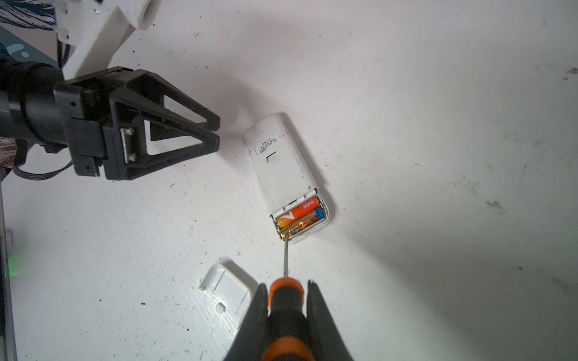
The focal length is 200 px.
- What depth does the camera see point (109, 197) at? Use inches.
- about 11.9 in
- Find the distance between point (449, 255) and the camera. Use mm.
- about 150 mm
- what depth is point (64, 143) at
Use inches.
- about 6.3 in
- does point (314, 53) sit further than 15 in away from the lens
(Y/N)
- N
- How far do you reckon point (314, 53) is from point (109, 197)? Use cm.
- about 35.2 cm
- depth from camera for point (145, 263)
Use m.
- about 0.240 m
